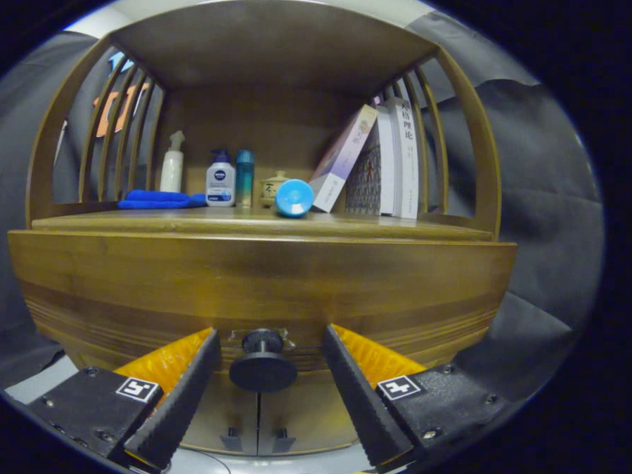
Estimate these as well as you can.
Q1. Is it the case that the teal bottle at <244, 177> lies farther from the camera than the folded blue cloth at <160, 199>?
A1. Yep.

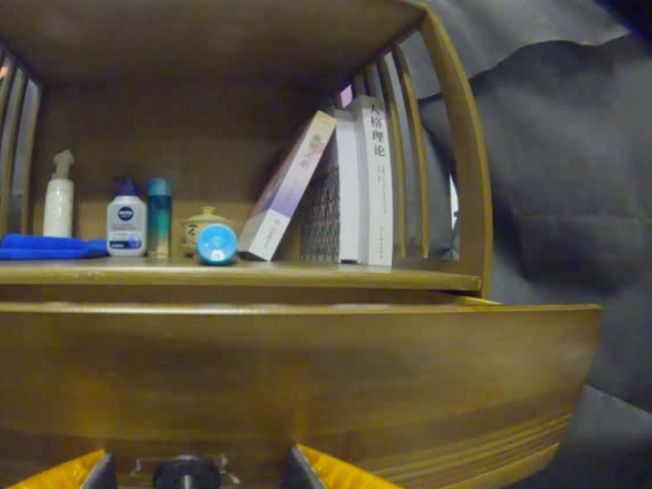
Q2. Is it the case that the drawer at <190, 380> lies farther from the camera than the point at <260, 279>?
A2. Nope.

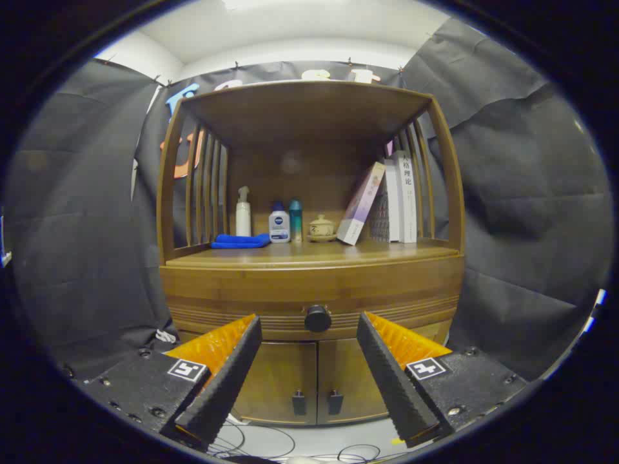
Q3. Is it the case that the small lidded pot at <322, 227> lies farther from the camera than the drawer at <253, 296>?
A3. Yep.

